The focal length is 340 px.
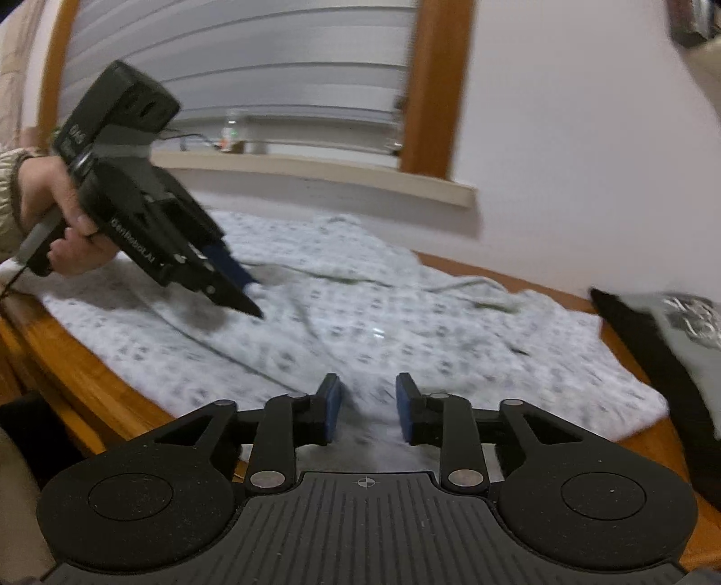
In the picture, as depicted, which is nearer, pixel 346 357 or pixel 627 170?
pixel 346 357

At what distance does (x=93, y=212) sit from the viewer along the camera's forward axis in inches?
5.60

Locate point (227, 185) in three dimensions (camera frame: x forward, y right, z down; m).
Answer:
(0.561, -0.261, -0.217)

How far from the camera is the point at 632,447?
169 millimetres

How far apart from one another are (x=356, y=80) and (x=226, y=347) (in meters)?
0.504

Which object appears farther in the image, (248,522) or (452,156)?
(452,156)

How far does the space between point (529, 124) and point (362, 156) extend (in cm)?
29.4

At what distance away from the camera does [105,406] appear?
15.4cm

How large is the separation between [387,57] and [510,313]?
1.494 feet

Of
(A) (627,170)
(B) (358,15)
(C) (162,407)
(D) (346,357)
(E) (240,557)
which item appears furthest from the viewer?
(B) (358,15)

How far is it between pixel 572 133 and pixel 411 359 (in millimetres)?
397

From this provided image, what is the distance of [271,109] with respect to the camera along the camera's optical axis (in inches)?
21.30

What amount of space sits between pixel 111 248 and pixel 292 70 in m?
0.503

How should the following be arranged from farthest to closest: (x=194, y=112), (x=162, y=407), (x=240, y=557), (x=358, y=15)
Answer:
(x=194, y=112)
(x=358, y=15)
(x=162, y=407)
(x=240, y=557)

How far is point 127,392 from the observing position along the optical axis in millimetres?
164

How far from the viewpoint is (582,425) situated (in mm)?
168

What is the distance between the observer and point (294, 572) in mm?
35

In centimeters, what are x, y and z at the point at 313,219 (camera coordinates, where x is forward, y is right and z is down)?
(53.4, -8.9, -13.4)

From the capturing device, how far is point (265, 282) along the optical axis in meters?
0.303

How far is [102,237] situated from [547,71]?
0.538 metres

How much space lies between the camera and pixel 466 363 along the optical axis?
22.6cm

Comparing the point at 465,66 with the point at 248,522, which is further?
the point at 465,66

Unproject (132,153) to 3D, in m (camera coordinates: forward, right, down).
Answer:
(0.190, -0.177, -0.112)
